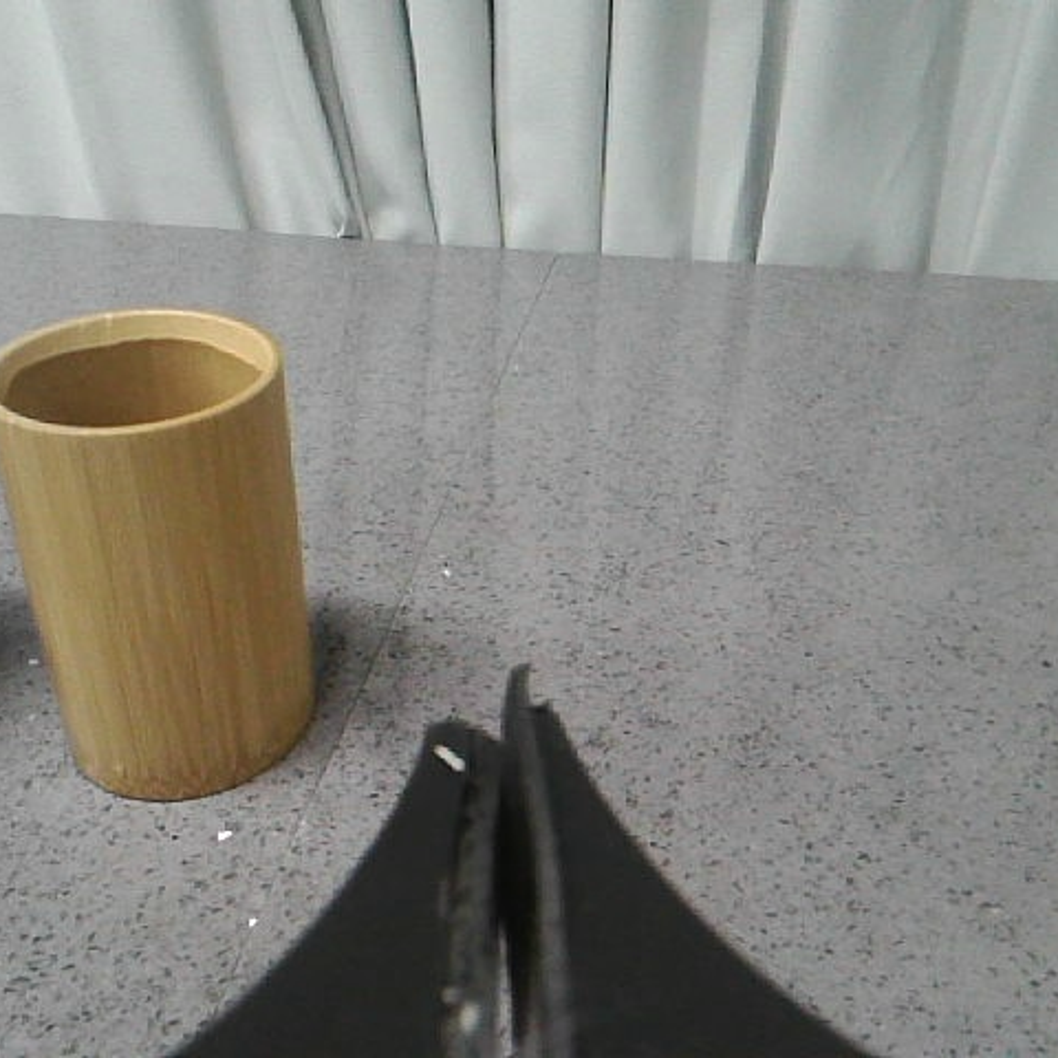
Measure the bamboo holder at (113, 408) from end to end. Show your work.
True span ≈ 15.1 cm
Edge pixels: (112, 314), (235, 785)
Apparent span = sqrt((235 - 112)^2 + (785 - 314)^2) = 487 px
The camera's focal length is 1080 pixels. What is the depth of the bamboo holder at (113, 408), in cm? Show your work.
Depth = focal length * true span / apparent span = 1080 * 15.1 / 487 = 33.5 cm
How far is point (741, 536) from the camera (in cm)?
46.3
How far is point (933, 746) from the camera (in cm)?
35.7
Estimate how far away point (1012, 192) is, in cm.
70.1
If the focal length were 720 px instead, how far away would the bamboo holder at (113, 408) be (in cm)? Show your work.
Depth = focal length * true span / apparent span = 720 * 15.1 / 487 = 22.3 cm
